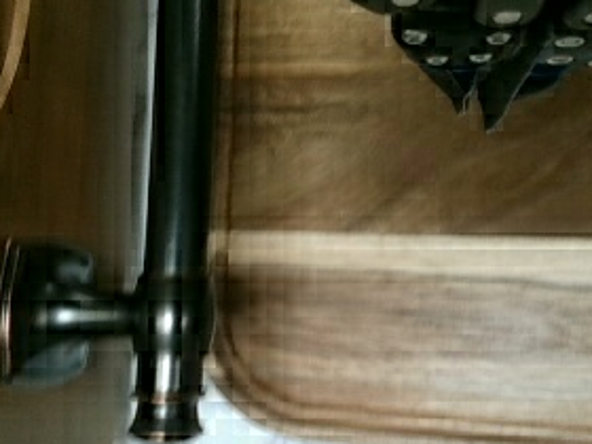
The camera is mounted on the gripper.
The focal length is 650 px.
- Depth to the wooden tray seen at (485, 328), please. Give it in metres. Return JSON.
- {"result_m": 0.256}
- Report the point-to-point distance between the wooden tray seen at (485, 328) and the surface at (239, 398). Give it in metres. Return JSON.
- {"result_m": 0.107}
- Depth to the handle seen at (178, 191), please. Give it in metres. Return JSON.
- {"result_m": 0.226}
- Does the surface at (239, 398) or the surface at (34, 53) sit farther from the camera? Return JSON.
- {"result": "surface at (239, 398)"}
- If you measured from the camera, would the surface at (37, 170) or the surface at (303, 311) be closer? Return JSON.
- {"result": "surface at (37, 170)"}
- How much distance lies between the surface at (62, 94) and the handle seen at (178, 191), point to point? Give it in metres. Return JSON.
- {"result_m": 0.065}
- Determine the distance from the surface at (83, 436) to the surface at (37, 170). Give it in metres. Return JSON.
- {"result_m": 0.106}
- Judging from the image, how far is the surface at (466, 398) from the surface at (34, 53)? Give it in metres. Return JSON.
- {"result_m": 0.205}
